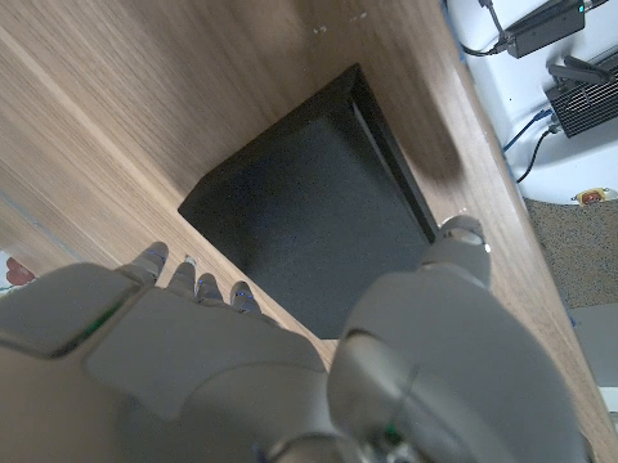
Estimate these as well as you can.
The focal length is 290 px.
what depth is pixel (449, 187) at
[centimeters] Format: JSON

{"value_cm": 16}

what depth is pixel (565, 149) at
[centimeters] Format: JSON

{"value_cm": 63}

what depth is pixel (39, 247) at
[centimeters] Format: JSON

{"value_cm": 41}

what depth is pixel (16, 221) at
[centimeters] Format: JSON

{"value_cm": 38}

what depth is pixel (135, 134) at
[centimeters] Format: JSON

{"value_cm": 20}

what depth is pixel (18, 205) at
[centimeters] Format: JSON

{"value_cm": 34}

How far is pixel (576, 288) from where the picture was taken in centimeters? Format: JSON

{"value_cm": 119}

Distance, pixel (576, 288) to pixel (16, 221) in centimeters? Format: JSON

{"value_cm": 166}

